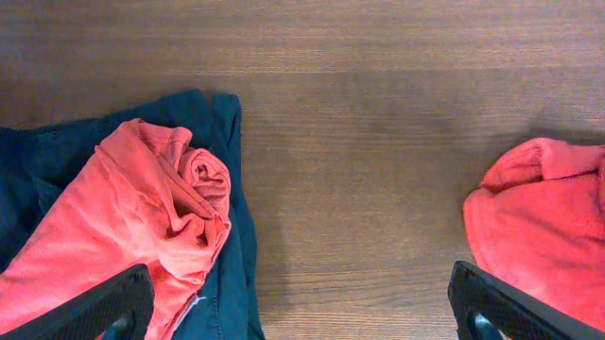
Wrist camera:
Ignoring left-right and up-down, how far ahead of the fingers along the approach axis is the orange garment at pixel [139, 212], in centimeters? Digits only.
14.1
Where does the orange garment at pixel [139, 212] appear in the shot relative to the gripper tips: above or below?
above
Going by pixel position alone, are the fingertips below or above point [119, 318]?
above
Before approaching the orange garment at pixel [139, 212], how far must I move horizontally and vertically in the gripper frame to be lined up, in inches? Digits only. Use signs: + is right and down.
[-5.3, 2.7]
